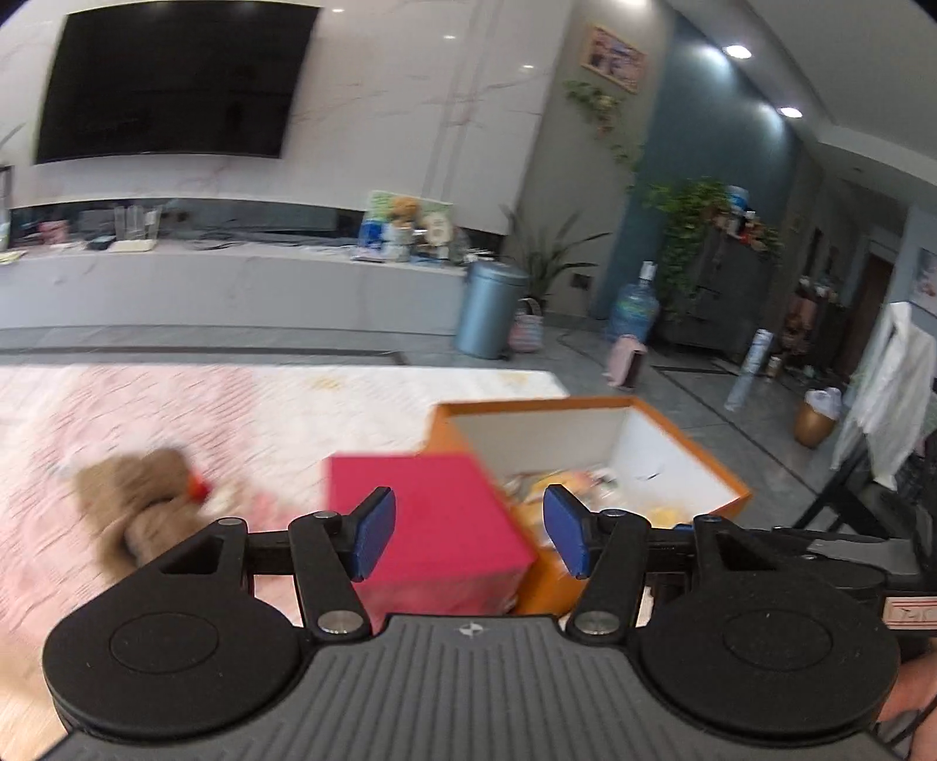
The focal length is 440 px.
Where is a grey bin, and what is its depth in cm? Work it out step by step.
Location: (496, 286)
Edge pixels: (481, 358), (501, 263)
Apparent size = √((501 - 481)² + (358 - 263)²) = 97 px
Actual size ≈ 41.6 cm
Distance = focal length × actual size / apparent size = 440 × 41.6 / 97 = 188.7 cm
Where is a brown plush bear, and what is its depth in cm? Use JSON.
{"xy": [138, 506], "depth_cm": 24.8}
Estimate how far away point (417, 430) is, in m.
0.55
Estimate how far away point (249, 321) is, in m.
1.61
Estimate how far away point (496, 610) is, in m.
0.28
